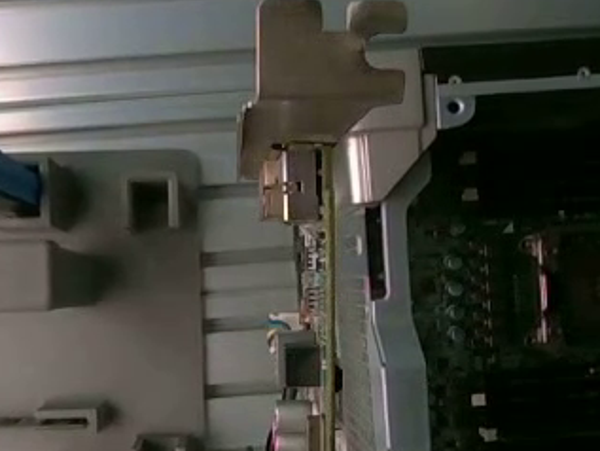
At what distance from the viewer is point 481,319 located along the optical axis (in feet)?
1.432

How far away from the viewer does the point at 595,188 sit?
0.448m

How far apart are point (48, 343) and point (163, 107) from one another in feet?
0.515

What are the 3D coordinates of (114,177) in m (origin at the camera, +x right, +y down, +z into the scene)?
(-0.110, -0.028, 0.441)

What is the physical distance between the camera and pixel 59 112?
0.447 metres

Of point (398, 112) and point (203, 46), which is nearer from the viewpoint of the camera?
point (398, 112)

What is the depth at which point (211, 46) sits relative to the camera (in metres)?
0.457

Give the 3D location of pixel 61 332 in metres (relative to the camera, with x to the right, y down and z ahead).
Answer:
(-0.142, 0.063, 0.431)

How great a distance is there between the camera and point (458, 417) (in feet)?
1.416

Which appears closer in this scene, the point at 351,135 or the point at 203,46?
the point at 351,135

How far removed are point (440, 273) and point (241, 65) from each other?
171 mm

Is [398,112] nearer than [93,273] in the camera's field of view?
Yes

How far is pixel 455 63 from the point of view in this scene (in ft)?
0.961

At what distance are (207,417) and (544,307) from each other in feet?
0.684

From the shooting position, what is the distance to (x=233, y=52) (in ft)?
1.502

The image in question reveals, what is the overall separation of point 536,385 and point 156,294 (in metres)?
0.229

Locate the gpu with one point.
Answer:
(311,285)

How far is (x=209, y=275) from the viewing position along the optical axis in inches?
17.58
